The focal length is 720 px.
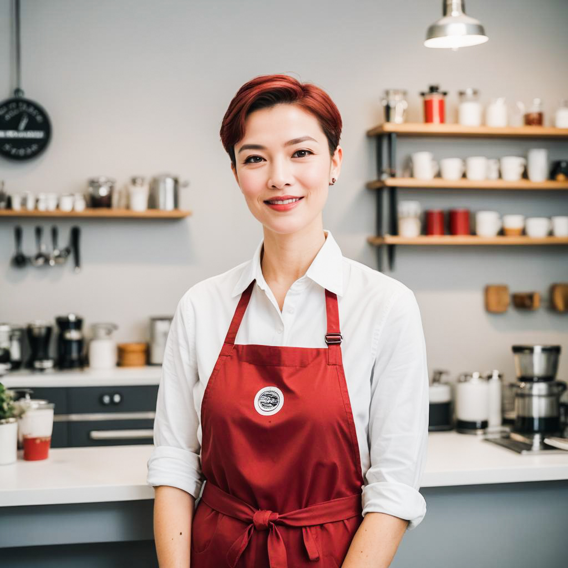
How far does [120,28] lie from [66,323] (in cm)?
166

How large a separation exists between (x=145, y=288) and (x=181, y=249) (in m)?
0.30

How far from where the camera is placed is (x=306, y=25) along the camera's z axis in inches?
160

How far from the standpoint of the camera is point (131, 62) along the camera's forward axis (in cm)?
398

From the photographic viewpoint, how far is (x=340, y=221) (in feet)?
13.4

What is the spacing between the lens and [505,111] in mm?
3936

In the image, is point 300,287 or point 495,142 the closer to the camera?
point 300,287

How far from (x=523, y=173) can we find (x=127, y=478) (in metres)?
3.14

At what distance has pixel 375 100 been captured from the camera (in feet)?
13.4

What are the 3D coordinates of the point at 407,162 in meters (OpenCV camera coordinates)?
(0.71, -0.69, 4.07)

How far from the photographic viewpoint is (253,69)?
4.05 meters

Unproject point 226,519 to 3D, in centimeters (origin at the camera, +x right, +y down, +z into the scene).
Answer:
(-11, 47, 142)

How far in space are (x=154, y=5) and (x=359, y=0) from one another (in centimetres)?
116

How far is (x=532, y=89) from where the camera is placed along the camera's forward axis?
4199 millimetres

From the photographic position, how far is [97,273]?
13.2 feet

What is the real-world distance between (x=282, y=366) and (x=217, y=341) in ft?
0.56

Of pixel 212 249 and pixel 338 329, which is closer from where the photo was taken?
pixel 338 329

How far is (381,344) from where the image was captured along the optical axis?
55.2 inches

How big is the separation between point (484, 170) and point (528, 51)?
0.87 m

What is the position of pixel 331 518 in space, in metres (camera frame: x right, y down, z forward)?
(0.09, 0.45, 1.38)
